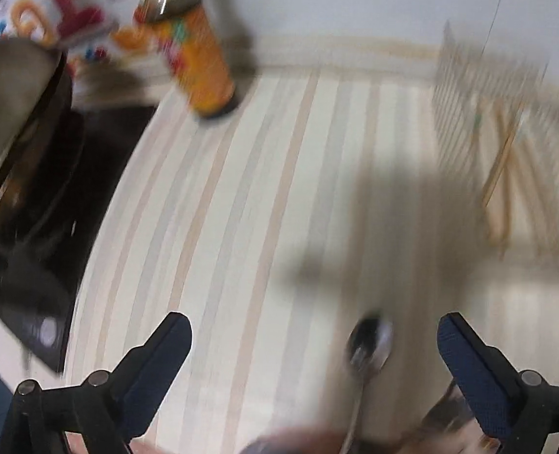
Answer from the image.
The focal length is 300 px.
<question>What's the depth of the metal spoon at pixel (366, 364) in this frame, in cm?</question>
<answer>21.5</answer>
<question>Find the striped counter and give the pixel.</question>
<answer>(261, 189)</answer>
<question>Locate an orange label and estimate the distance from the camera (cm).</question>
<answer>(203, 57), 26.6 centimeters</answer>
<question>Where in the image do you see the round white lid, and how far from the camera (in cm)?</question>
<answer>Not in the image.</answer>
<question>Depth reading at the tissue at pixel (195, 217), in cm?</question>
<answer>No tissue visible.</answer>
